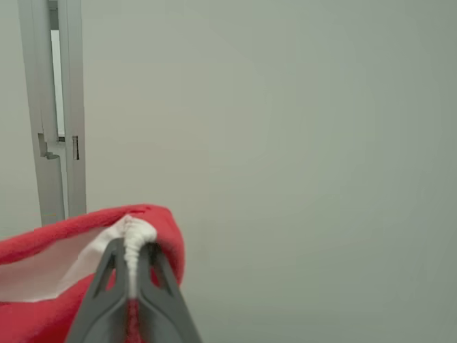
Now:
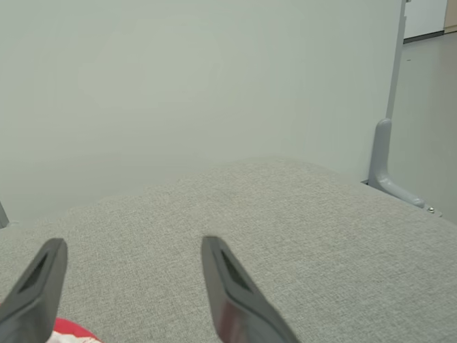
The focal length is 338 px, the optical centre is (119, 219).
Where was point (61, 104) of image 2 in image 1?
[211, 174]
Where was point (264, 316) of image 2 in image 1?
on the gripper
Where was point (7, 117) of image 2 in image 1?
[135, 167]
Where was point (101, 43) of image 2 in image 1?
[301, 117]
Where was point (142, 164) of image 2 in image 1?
[281, 280]
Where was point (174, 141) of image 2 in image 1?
[337, 269]
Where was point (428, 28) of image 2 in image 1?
out of view
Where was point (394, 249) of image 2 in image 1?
out of view
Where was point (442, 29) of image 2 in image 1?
out of view
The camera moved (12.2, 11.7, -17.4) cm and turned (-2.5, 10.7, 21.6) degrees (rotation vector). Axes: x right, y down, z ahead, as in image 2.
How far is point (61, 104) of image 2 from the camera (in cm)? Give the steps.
Match in image 1: (211, 174)
Lens distortion: small
With the camera's turn undone = (211, 174) rotated by (2.5, -10.7, -21.6) degrees = (123, 142)
Disparity in x = 123 − 61 = 62 px
Pixels from centre = 123 − 119 = 4 px
Depth = (focal length × move right − pixels from centre × move ahead) / disparity = (338 × 12.2 − 4 × (-17.4)) / 62 = (4123.6 − (-69.6)) / 62 = 4193.2 / 62 = 67.6 cm
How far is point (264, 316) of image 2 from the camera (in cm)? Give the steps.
Match in image 1: it moves with the camera, so can't triangulate
Depth ≈ 7.8 cm
